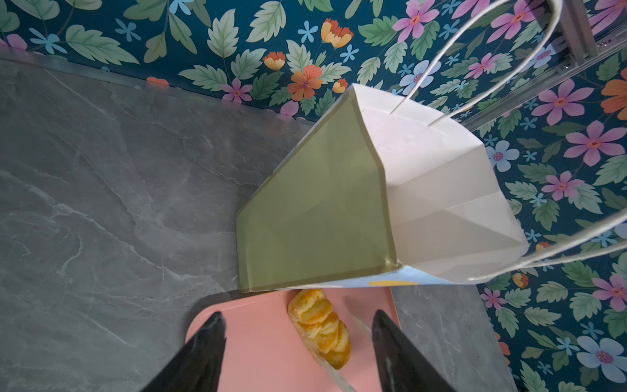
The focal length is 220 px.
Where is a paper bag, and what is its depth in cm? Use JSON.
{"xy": [382, 204], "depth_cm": 11.7}
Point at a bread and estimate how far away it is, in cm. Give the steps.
Location: (323, 332)
Edge pixels: (303, 340), (338, 318)
Size in pixels = √((338 - 303)² + (340 - 318)²) = 41 px
True size ≈ 5.9 cm
Distance from the camera = focal length × true size / size in pixels = 220 × 5.9 / 41 = 31.7 cm
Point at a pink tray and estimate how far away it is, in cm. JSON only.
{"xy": [268, 362], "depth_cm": 30.0}
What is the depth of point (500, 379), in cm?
56.8
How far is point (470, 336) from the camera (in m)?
0.565
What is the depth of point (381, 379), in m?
0.084
